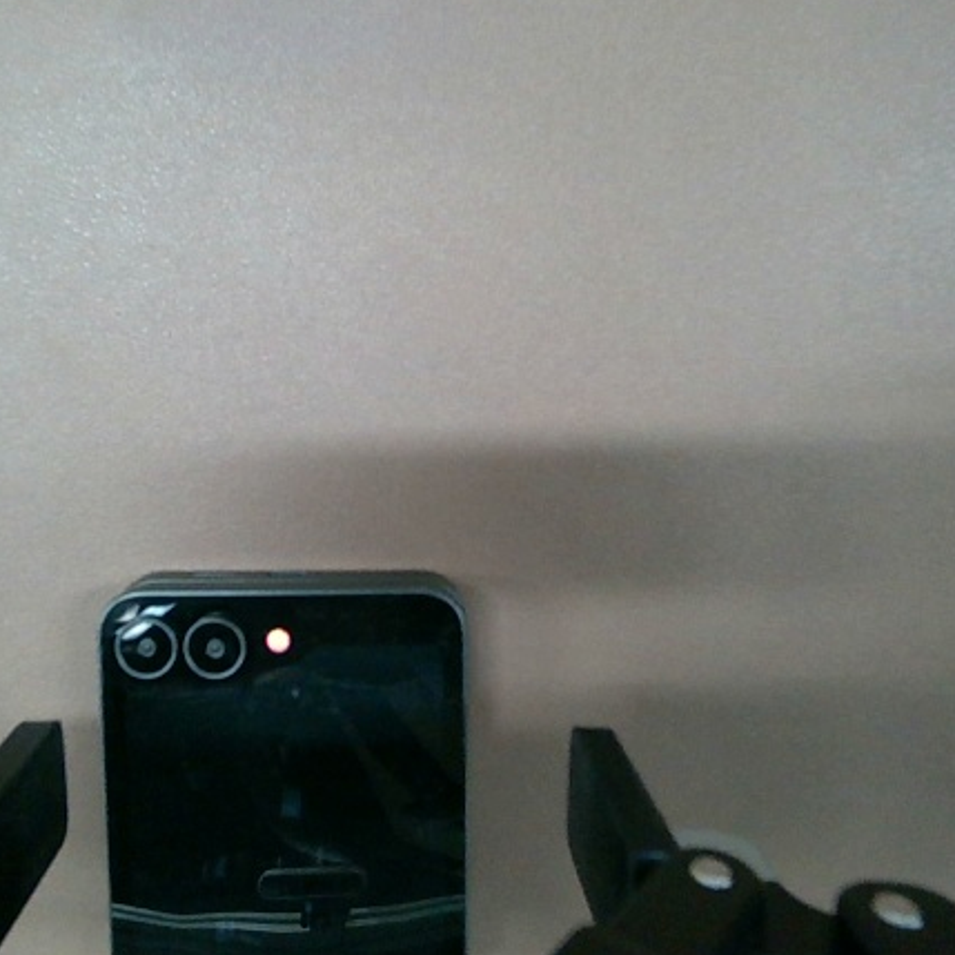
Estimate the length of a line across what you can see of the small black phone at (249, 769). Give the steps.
Real span ~ 6.9 cm
Endpoints: (105, 769), (464, 769)
Span in pixels = 464 - 105 = 359 px
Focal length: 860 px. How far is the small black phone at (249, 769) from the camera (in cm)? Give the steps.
Distance from the camera = focal length * real span / span in pixels = 860 * 6.9 / 359 = 16.5 cm
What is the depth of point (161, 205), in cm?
17.2
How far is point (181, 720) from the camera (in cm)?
16.3
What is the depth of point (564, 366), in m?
0.174
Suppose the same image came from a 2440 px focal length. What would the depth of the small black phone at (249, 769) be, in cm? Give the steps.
Distance from the camera = focal length * real span / span in pixels = 2440 * 6.9 / 359 = 46.9 cm
